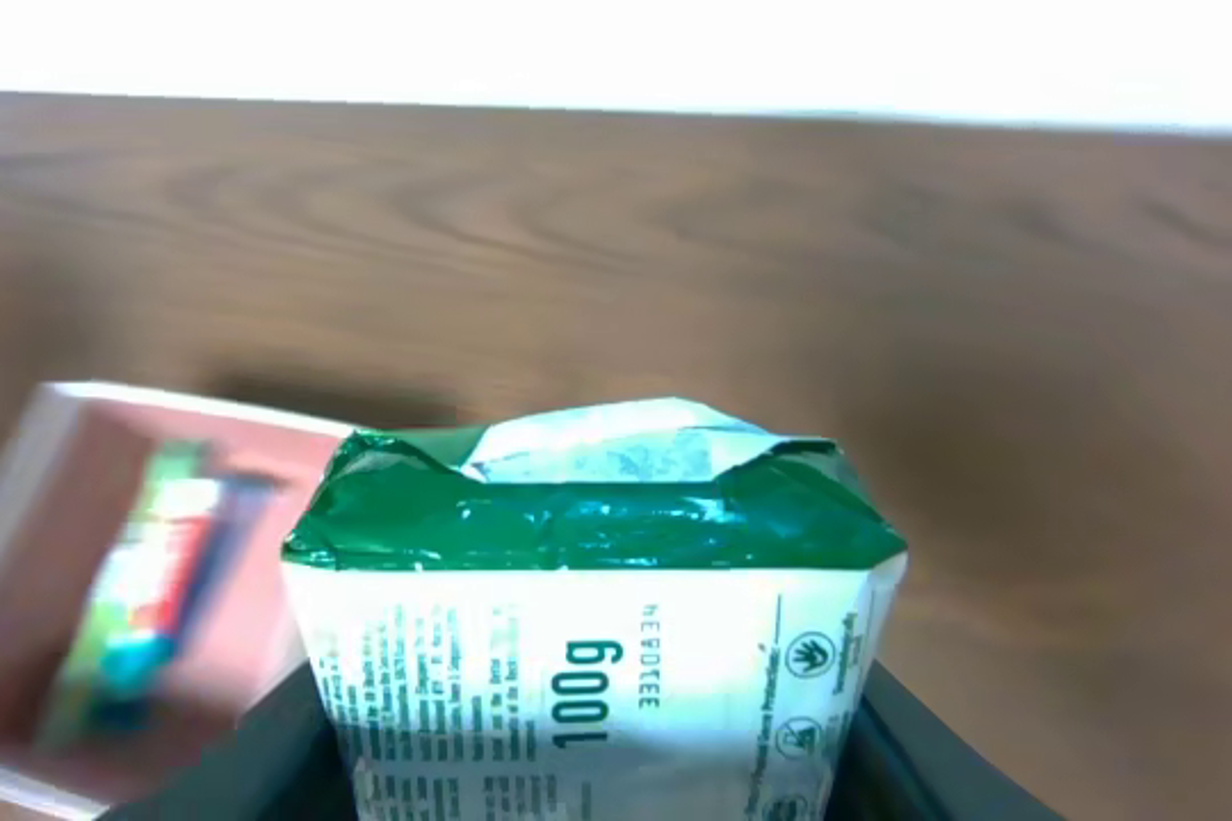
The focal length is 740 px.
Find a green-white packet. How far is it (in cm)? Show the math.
Pixel: (594, 580)
Edge pixels: (295, 610), (886, 610)
Apparent span = 886 - 295 = 591 px
Physical span ≈ 5.2 cm
Depth = focal length * physical span / apparent span = 740 * 5.2 / 591 = 6.5 cm
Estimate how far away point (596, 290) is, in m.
0.49
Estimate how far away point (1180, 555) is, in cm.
37.3
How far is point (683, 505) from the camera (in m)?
0.06
